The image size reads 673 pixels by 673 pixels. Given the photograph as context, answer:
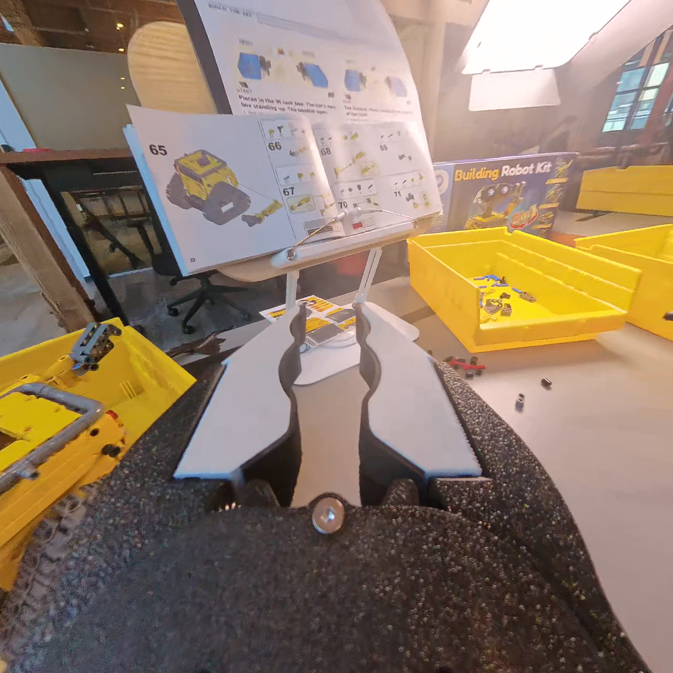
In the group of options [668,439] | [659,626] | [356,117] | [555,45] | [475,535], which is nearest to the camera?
[475,535]

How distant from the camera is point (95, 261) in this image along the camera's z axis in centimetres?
153.3

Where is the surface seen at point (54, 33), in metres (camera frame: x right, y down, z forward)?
(-2.711, -2.909, 2.714)

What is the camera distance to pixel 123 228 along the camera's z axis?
3.592 meters

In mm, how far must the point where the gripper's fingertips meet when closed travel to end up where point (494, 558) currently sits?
121

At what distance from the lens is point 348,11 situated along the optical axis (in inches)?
14.29

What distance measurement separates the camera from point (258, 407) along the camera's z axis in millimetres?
79

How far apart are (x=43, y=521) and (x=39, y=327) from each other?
2829mm

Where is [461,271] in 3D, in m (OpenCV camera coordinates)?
(0.272, -0.142, 0.615)

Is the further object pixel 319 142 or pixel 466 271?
pixel 466 271

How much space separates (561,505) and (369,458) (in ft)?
0.136

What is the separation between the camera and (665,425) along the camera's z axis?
28.0 centimetres

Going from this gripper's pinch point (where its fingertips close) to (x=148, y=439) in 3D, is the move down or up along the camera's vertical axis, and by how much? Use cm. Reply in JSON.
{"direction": "down", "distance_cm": 4.0}

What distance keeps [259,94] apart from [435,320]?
38.7 cm

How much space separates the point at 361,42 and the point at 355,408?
0.465 metres

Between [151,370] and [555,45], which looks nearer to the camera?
[151,370]

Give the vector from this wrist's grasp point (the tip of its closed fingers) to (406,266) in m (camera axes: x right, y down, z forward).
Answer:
(0.190, -0.176, 0.613)

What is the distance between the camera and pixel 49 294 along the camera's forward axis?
1.831 meters

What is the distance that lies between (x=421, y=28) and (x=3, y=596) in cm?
83.1

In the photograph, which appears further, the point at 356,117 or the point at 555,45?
the point at 555,45

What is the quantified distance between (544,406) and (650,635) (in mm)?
184

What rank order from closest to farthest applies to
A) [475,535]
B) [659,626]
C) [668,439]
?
[475,535] → [659,626] → [668,439]

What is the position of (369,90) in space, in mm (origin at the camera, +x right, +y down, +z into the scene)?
(43, -317, 363)

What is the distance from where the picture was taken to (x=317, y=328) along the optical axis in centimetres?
46.4

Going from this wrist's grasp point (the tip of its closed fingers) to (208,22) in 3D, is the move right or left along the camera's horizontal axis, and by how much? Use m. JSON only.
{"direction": "left", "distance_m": 0.122}

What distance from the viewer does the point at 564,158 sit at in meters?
0.558

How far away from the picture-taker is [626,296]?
1.198 feet
